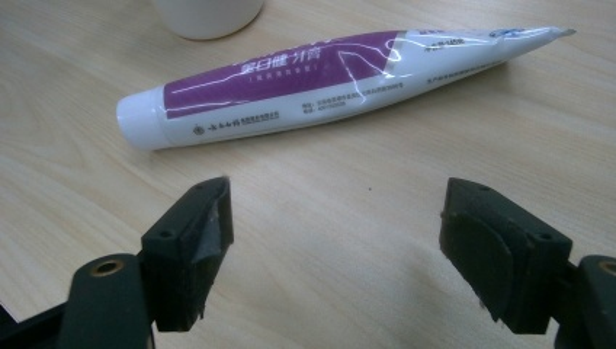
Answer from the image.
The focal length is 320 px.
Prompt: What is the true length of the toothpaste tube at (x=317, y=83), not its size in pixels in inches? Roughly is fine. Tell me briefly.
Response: Looks like 7in.

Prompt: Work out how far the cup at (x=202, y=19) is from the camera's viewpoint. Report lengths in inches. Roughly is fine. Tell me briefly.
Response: Roughly 7in.

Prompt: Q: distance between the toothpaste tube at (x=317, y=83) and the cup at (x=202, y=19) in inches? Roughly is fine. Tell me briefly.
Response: 4in

